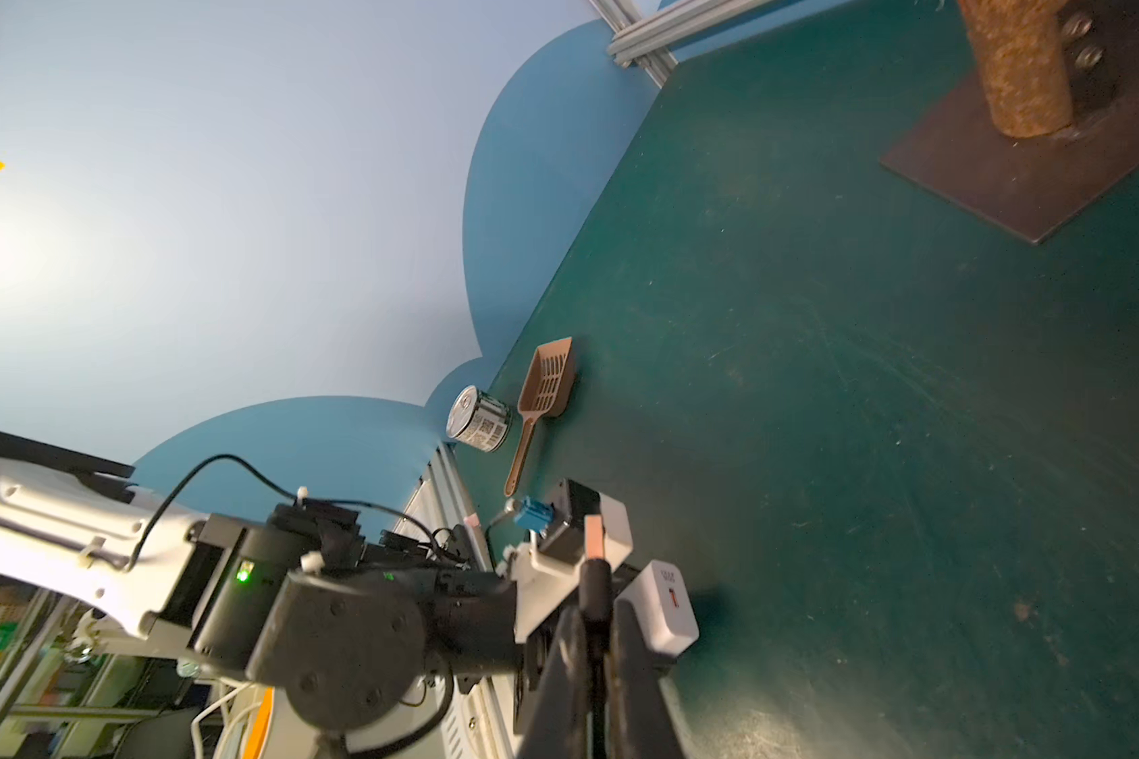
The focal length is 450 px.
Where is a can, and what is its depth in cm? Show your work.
Location: (477, 420)
Opposite edges: (451, 407), (508, 430)
Size in the image = √((508 − 451)² + (430 − 407)²) = 61 px
Actual size ≈ 9.1 cm
Distance = focal length × actual size / size in the image = 450 × 9.1 / 61 = 67.1 cm
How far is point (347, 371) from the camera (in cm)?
72.5
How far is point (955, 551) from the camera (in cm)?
24.1
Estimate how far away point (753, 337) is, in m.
0.40
